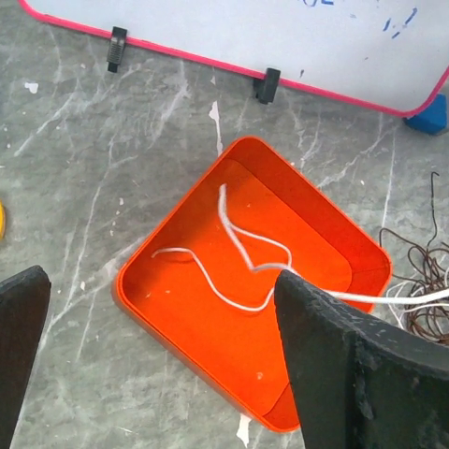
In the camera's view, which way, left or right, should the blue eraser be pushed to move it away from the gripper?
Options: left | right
right
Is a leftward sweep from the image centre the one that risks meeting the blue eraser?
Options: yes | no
no
